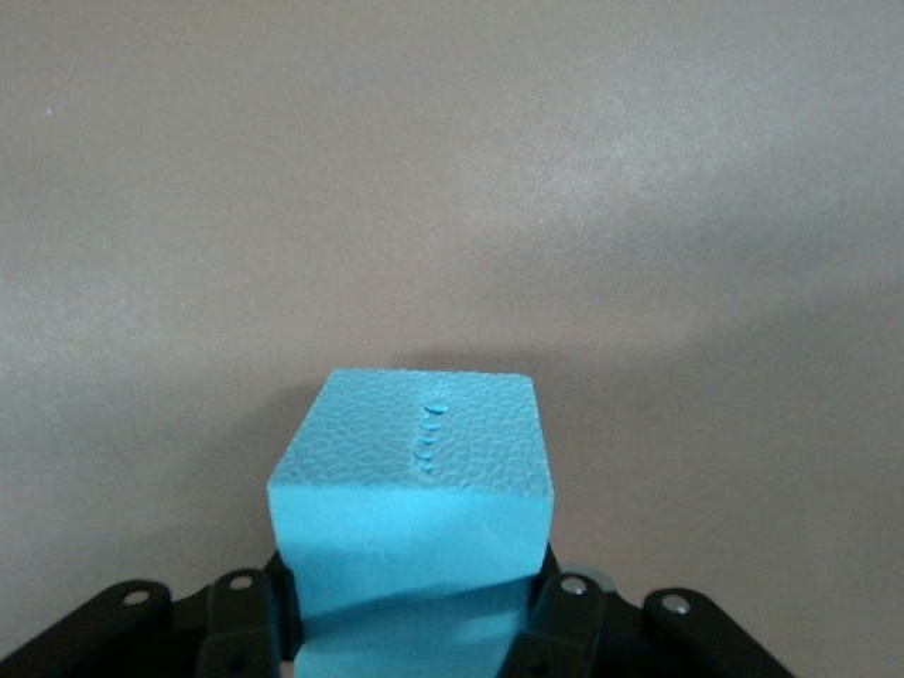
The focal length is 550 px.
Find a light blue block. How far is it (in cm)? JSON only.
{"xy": [410, 488], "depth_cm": 10.9}
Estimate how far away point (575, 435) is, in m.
0.210
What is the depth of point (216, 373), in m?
0.191
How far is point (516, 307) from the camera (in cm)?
20.2
